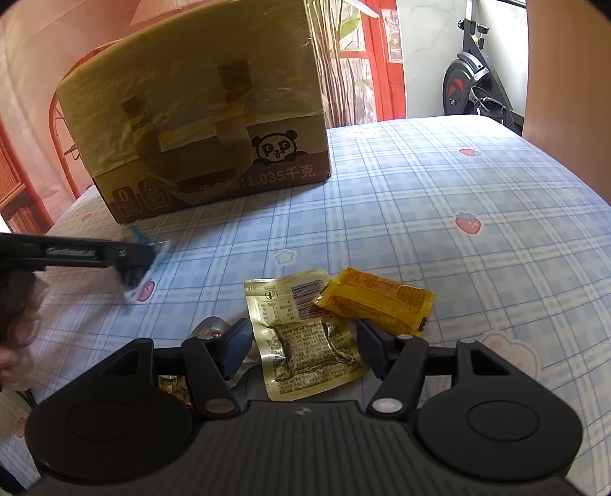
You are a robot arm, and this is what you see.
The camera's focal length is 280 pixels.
- Tell me the distance between the camera and pixel (301,93). Give it in m.
- Looks like 0.243 m.
- Which sits closer to the camera, pixel (496,151) or pixel (421,26), in this frame?
- Going with pixel (496,151).
- What distance separates pixel (173,128) from the camera? Give it in m.
- Depth: 0.254 m.
